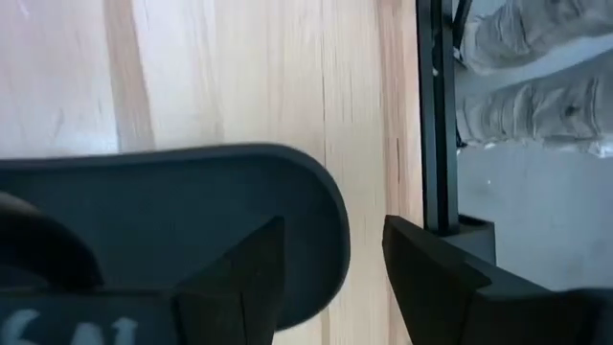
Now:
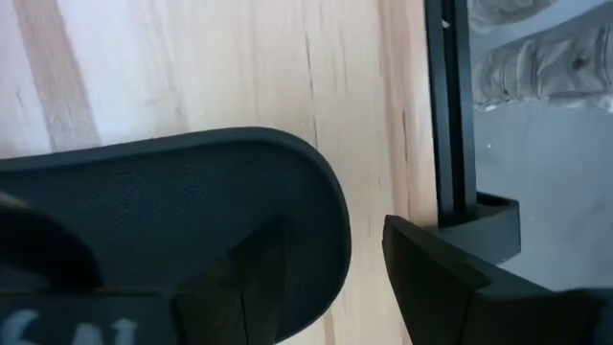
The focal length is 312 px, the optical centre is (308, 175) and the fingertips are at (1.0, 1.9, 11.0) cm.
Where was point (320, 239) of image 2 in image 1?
[324, 241]
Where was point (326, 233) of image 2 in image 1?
[329, 236]
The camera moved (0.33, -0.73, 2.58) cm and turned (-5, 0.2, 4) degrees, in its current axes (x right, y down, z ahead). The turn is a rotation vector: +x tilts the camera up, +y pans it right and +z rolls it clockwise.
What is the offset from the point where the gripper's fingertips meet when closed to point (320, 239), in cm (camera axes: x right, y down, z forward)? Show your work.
Same point in image 1: (324, 241)
Lens distortion: small
Corrected for the turn = (324, 241) rotated by (5, -0.2, -4) degrees = (326, 212)
Disparity in y = 212 − 239 = -27 px
Pixels from centre = 212 − 175 = 37 px
Depth = (focal length × move down − pixels from centre × move ahead) ÷ disparity = (312 × (-0.73) − 37 × 2.58) ÷ (-27) = (-227.76 − 95.46) ÷ (-27) = -323.22 ÷ (-27) = 12.0 cm
Right of the camera = (x − centre x) × depth ÷ focal length = (320 − 308) × 12.0 ÷ 312 = 0.5 cm
Down from the camera = (y − centre y) × depth ÷ focal length = (239 − 175) × 12.0 ÷ 312 = 2.5 cm
From the fingertips = (right, down, depth) − fingertips = (0.5, 2.5, 12.0) − (1.0, 1.9, 11.0) = (-0.5, 0.6, 1.0) cm
Between the fingers? maybe
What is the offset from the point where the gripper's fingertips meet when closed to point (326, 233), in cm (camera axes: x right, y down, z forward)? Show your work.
Same point in image 1: (329, 236)
Lens distortion: small
Corrected for the turn = (329, 236) rotated by (5, -0.2, -4) degrees = (331, 207)
Disparity in y = 207 − 233 = -26 px
Pixels from centre = 207 − 175 = 32 px
Depth = (focal length × move down − pixels from centre × move ahead) ÷ disparity = (312 × (-0.73) − 32 × 2.58) ÷ (-26) = (-227.76 − 82.56) ÷ (-26) = -310.32 ÷ (-26) = 11.9 cm
Right of the camera = (x − centre x) × depth ÷ focal length = (326 − 308) × 11.9 ÷ 312 = 0.7 cm
Down from the camera = (y − centre y) × depth ÷ focal length = (233 − 175) × 11.9 ÷ 312 = 2.2 cm
From the fingertips = (right, down, depth) − fingertips = (0.7, 2.2, 11.9) − (1.0, 1.9, 11.0) = (-0.3, 0.3, 0.9) cm
Between the fingers? maybe
